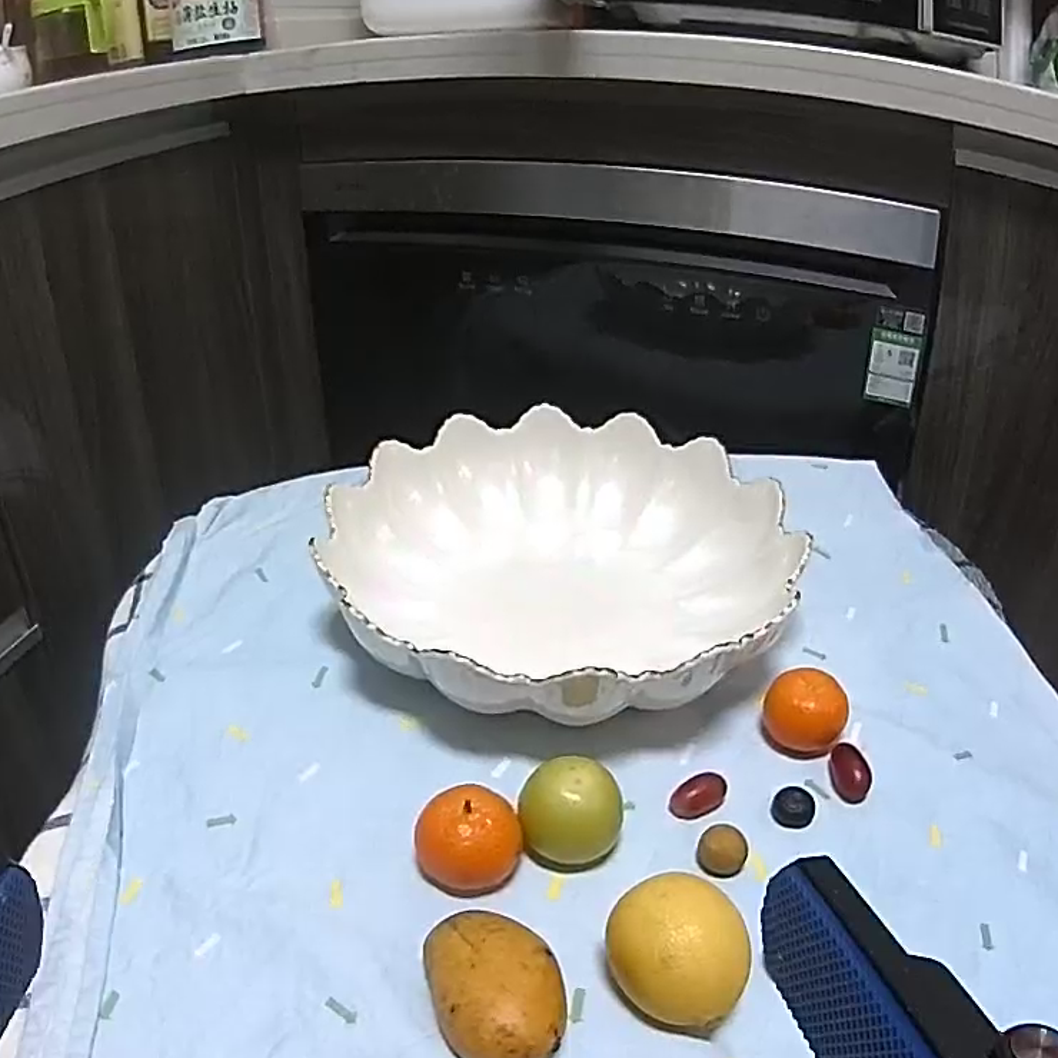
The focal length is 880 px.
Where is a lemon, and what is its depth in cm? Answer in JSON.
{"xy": [678, 941], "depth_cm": 28.9}
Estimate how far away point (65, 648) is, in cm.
71.0
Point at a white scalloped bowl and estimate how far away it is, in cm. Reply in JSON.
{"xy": [551, 566], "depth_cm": 56.3}
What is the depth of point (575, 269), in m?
0.714
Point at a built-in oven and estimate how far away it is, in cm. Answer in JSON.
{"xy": [757, 315], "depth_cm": 66.3}
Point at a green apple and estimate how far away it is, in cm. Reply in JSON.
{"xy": [574, 805], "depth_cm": 36.3}
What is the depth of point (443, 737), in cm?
44.9
